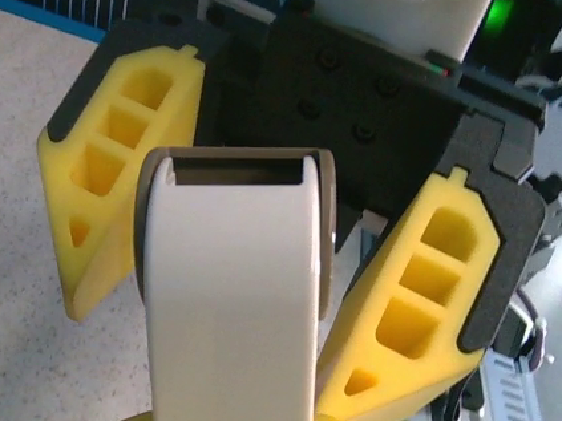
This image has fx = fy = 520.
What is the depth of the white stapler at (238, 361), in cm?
6.6
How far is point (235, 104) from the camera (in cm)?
15.0
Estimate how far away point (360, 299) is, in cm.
10.8
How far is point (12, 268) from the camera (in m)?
0.375
